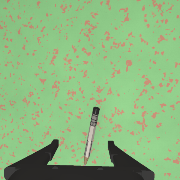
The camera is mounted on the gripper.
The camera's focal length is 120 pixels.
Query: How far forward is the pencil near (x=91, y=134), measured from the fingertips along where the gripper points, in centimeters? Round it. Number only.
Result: 1
